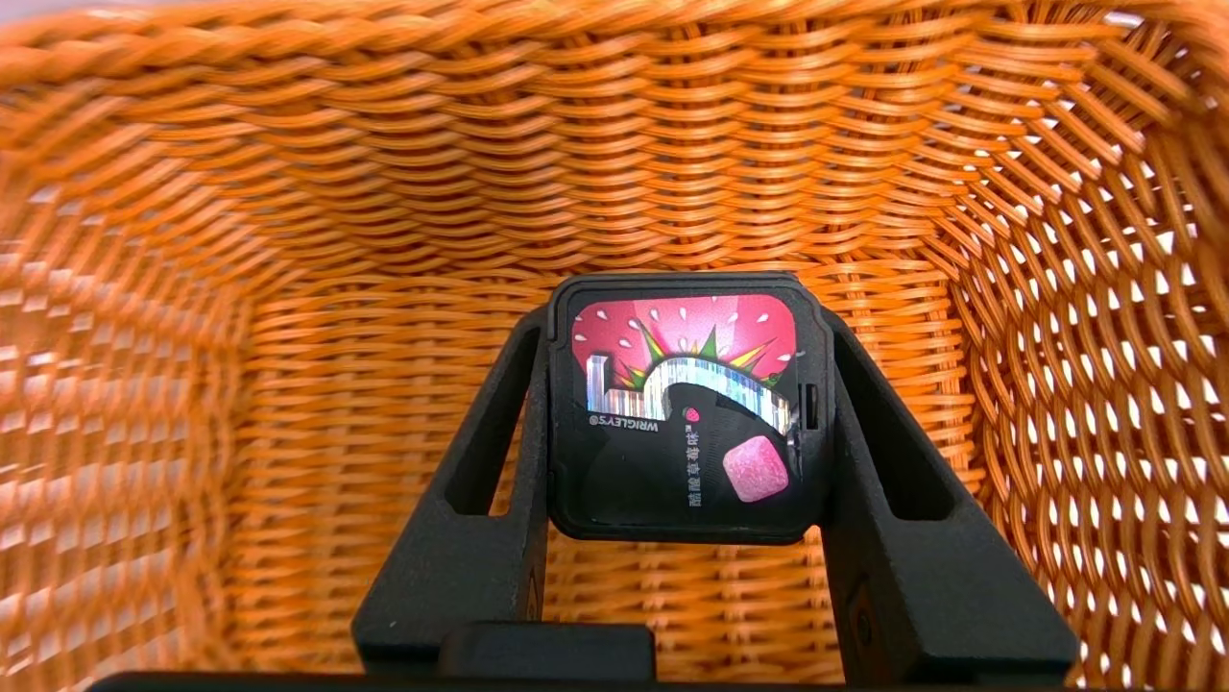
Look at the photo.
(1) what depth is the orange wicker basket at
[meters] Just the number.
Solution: 0.20
